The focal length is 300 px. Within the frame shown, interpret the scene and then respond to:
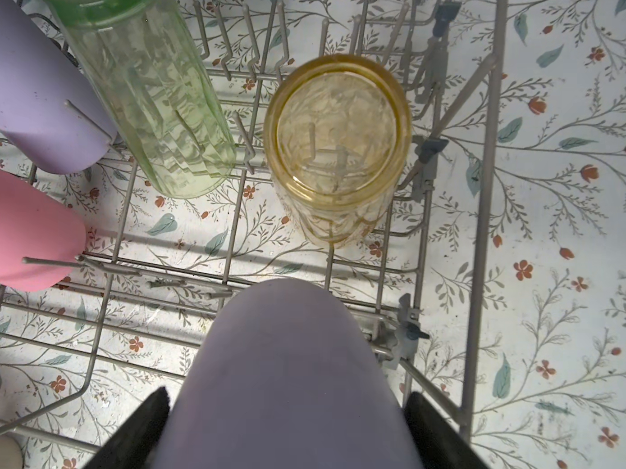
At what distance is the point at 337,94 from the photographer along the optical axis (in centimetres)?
12.5

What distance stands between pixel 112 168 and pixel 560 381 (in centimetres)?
46.5

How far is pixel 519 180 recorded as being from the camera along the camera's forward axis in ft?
0.98

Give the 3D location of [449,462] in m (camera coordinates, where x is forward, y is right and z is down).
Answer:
(0.078, 0.034, 0.053)

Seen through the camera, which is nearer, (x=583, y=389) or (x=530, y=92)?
(x=583, y=389)

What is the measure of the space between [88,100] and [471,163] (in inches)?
13.66

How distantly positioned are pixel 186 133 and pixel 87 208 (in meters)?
0.19

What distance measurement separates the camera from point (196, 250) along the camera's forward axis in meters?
0.30

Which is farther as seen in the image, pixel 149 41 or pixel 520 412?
pixel 520 412

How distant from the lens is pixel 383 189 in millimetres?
119

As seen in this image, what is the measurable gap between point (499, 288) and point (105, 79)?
1.087 ft

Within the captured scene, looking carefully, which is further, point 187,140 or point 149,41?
point 187,140

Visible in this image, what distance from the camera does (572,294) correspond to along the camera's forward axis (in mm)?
282

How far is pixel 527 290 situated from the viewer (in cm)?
28.3

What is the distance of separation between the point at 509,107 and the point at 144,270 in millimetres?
388

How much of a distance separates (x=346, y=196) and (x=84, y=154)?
256 mm

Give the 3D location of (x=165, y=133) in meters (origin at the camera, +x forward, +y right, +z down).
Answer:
(0.194, -0.098, -0.062)

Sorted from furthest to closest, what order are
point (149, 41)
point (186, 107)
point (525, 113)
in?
point (525, 113) → point (186, 107) → point (149, 41)

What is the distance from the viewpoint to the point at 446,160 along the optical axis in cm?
30.5

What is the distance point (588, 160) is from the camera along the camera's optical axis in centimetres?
29.9

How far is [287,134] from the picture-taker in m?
0.13

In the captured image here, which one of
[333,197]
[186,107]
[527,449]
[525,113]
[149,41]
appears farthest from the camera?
[525,113]

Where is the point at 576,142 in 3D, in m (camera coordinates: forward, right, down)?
(0.302, 0.243, -0.079)
